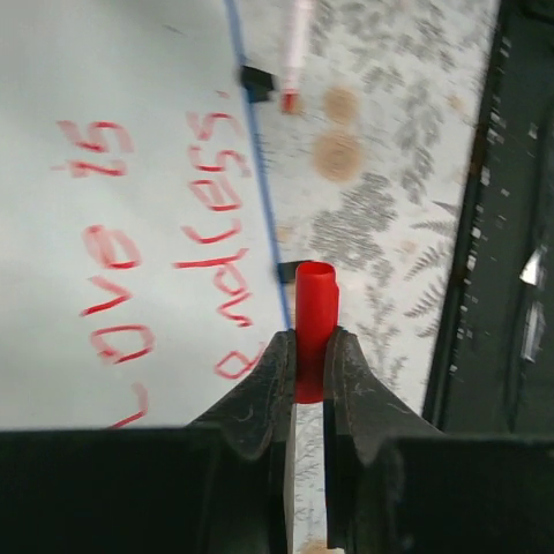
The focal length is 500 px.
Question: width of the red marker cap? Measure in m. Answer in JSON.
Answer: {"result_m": 0.010}

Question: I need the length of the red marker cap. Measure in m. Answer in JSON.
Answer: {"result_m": 0.038}

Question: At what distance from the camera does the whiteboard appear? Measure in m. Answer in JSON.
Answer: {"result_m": 0.249}

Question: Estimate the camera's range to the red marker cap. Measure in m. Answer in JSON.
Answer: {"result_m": 0.134}

